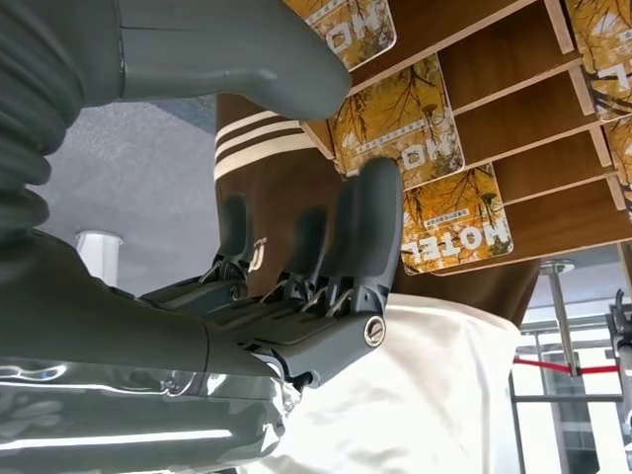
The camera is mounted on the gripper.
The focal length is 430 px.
Is the hotel card at [455, 220] nearer than 16 inches to the camera or not? Answer: Yes
Depth estimate for the spot at [399, 356], please. In inches, please. Digits only. Answer: 15.0
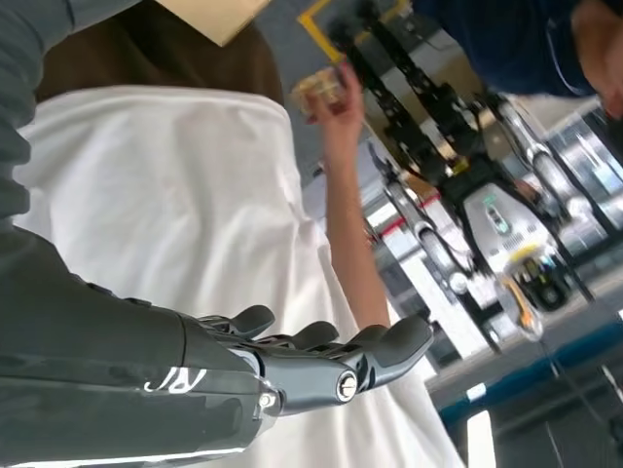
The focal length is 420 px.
Is the spot at [80, 98] nearer than 20 inches to the camera or not? Answer: Yes
Depth estimate for the spot at [46, 131], please. In inches, please. Digits only. Answer: 13.2
